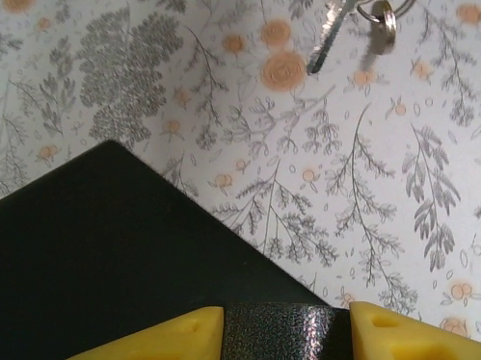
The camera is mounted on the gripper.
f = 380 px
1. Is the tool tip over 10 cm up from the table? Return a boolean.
true
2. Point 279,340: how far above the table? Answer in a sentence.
Its height is 18.5 cm.
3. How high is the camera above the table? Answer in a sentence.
It's 27.5 cm up.
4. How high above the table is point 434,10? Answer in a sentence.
Its height is 0.0 cm.
